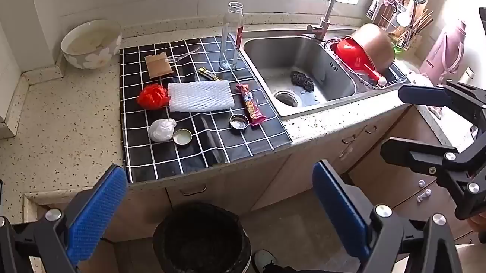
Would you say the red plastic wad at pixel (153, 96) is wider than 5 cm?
Yes.
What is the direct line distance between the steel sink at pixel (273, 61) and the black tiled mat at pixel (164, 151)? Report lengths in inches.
The segment joining the steel sink at pixel (273, 61) and the black tiled mat at pixel (164, 151) has a length of 25.6 in.
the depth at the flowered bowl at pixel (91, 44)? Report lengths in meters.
The flowered bowl at pixel (91, 44) has a depth from the camera of 0.626 m.
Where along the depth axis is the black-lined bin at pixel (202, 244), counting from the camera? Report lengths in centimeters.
The black-lined bin at pixel (202, 244) is at a depth of 66.1 cm.
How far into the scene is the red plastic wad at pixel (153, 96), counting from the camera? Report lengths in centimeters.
The estimated depth of the red plastic wad at pixel (153, 96) from the camera is 50.4 cm.
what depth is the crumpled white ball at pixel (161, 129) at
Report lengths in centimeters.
The z-distance from the camera to the crumpled white ball at pixel (161, 129) is 44.9 cm.
